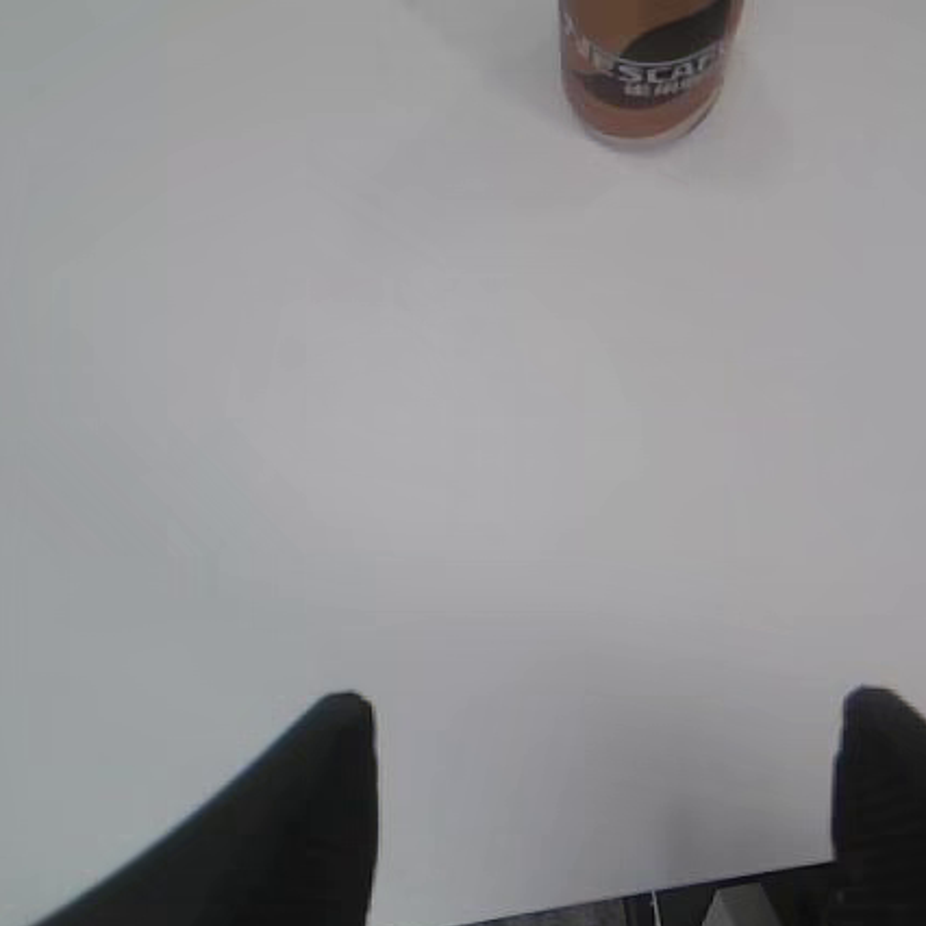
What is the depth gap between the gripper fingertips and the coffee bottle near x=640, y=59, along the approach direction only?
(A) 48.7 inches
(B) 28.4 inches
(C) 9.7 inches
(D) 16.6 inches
C
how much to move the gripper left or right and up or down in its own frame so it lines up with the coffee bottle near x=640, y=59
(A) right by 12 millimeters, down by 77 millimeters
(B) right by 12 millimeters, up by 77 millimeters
B
